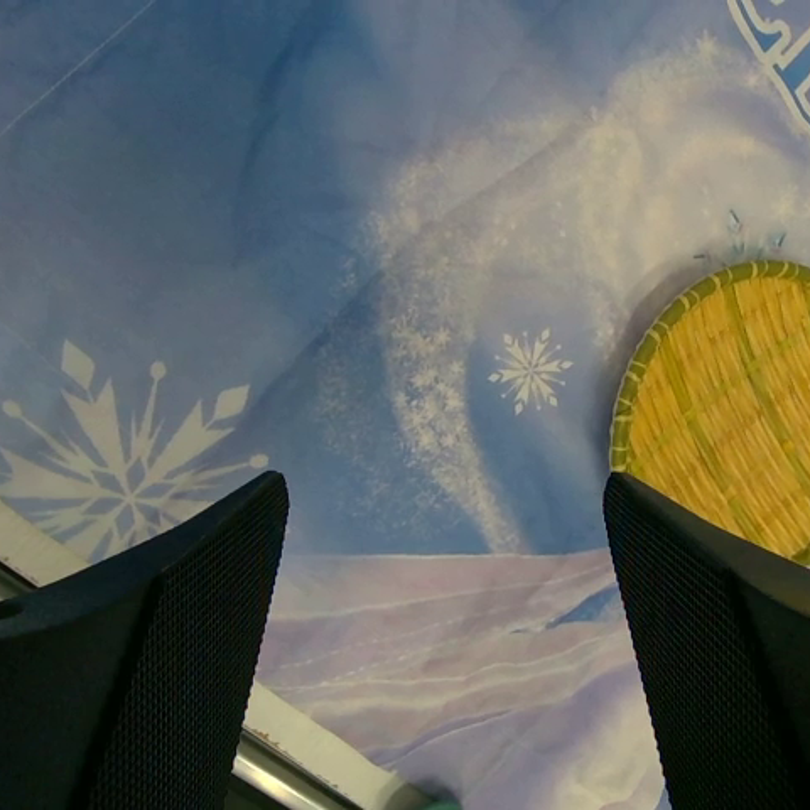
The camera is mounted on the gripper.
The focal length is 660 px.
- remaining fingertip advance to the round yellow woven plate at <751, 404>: 5.8 in
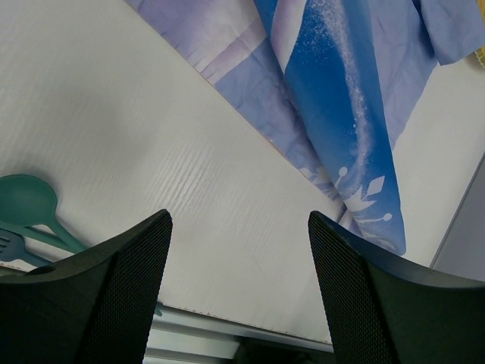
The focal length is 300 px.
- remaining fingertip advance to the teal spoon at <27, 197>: 1.8 in
